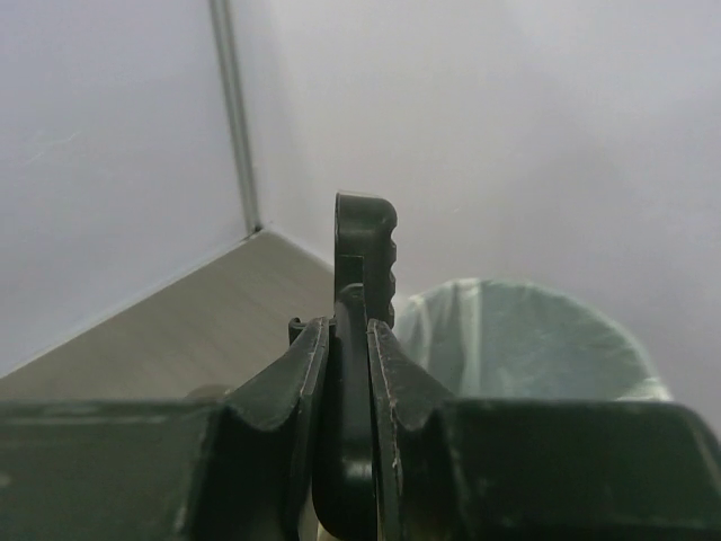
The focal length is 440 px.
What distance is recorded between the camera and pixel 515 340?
0.482 m

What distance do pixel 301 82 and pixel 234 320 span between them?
42.3 centimetres

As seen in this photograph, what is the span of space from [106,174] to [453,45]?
0.583m

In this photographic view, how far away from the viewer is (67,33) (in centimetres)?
61.0

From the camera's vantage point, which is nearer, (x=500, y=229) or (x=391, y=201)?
(x=500, y=229)

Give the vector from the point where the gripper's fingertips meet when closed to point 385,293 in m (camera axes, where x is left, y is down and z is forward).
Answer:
(-0.015, -0.010, 0.036)

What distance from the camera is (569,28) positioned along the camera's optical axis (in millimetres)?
449

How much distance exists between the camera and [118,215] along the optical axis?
785mm

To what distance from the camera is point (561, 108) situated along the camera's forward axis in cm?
48.7

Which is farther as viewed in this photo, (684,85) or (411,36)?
(411,36)

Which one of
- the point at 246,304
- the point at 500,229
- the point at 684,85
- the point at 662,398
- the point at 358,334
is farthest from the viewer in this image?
the point at 246,304

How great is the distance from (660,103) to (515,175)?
0.168 meters

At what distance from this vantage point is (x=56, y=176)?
2.234 ft

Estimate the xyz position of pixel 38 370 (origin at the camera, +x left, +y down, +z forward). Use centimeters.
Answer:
(50.7, 15.2, 70.4)

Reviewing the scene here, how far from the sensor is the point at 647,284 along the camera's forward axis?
0.516 meters

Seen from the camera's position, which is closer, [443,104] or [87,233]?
[443,104]

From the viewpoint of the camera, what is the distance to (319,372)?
99 millimetres

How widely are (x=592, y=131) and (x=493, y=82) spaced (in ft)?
0.413

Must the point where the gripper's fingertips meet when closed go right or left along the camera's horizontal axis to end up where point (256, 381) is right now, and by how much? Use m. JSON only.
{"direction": "left", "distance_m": 0.018}

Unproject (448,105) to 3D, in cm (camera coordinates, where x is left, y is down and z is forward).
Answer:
(-12.3, -22.2, 57.5)

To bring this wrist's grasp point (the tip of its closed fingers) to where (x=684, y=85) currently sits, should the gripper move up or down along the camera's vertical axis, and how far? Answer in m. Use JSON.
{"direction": "up", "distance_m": 0.196}

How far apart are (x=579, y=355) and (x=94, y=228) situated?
0.767m

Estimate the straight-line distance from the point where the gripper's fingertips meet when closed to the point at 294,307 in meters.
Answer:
0.680

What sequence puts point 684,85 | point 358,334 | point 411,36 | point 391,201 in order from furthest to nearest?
point 391,201 → point 411,36 → point 684,85 → point 358,334

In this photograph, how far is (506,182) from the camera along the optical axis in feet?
1.881

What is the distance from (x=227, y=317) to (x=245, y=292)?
0.069 meters

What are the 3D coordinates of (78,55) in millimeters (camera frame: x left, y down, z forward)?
(398, -317, 630)
